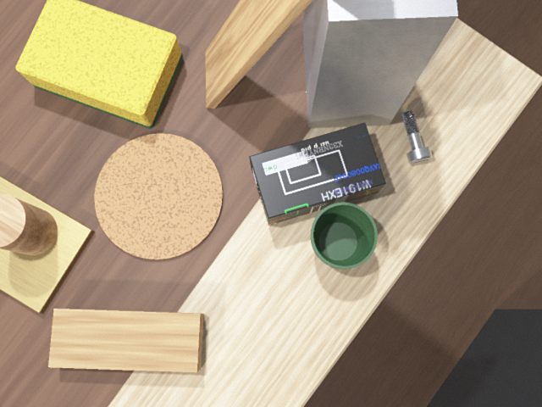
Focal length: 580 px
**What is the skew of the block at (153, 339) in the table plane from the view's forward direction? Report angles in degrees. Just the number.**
87

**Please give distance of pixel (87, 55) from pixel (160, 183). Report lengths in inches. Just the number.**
4

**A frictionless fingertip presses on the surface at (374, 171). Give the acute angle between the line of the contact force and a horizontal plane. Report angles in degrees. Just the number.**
90

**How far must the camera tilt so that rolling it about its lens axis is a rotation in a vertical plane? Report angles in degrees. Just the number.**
80

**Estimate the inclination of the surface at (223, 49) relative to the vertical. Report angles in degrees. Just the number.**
23

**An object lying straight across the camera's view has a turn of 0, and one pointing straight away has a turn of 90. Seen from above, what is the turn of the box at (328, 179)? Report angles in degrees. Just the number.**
17

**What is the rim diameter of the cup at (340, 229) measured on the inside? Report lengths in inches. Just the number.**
2

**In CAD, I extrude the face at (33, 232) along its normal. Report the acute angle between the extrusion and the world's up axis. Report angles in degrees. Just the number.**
90

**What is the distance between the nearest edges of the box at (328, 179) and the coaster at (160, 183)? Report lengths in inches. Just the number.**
1

